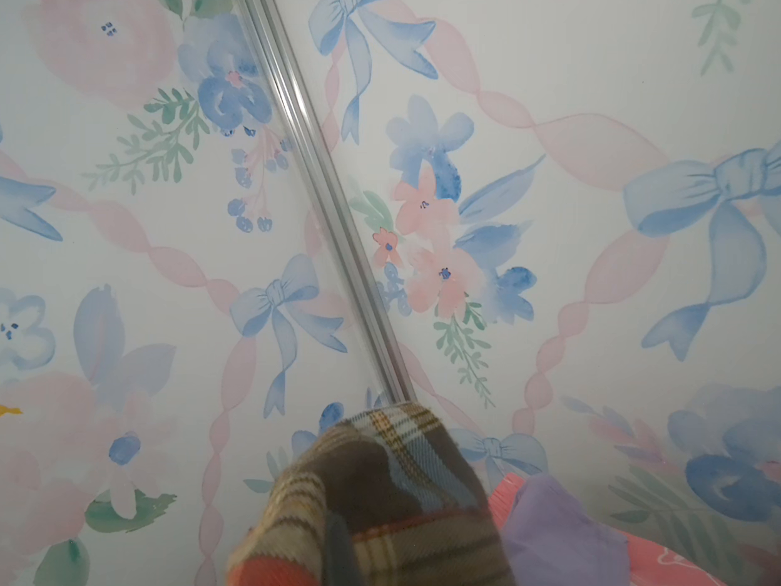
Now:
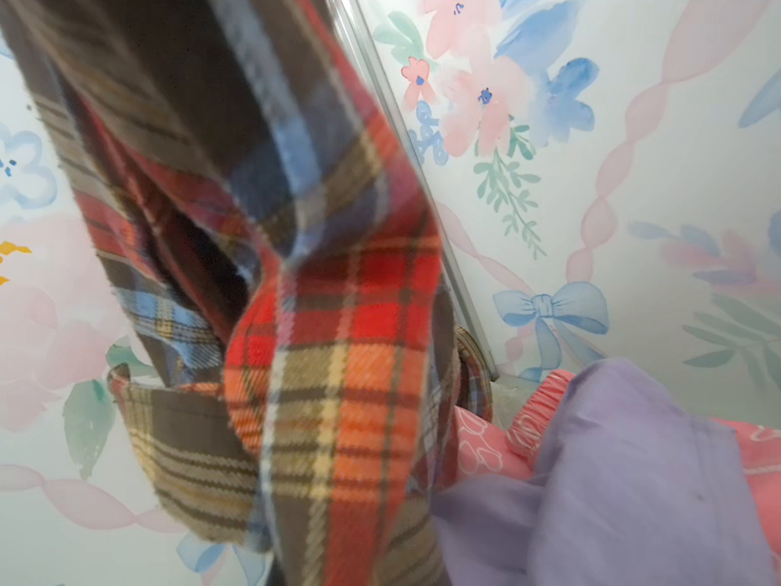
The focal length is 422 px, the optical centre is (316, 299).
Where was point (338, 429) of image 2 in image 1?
out of view
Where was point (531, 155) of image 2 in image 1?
[483, 327]
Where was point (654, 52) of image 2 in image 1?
[577, 278]
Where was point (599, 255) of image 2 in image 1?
[540, 415]
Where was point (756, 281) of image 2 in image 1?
[661, 461]
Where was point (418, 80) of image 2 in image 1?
[387, 246]
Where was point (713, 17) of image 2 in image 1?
[618, 268]
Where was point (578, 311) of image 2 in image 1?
[522, 457]
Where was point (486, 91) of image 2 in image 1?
[446, 270]
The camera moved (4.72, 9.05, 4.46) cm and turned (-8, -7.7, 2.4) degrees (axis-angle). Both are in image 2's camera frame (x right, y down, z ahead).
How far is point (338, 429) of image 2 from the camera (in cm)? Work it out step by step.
In image 1: out of view, so can't triangulate
Depth ≈ 7.0 cm
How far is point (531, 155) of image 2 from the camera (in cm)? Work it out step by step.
In image 1: (483, 327)
Lens distortion: small, but non-square pixels can throw off triangulation
Depth ≈ 43.1 cm
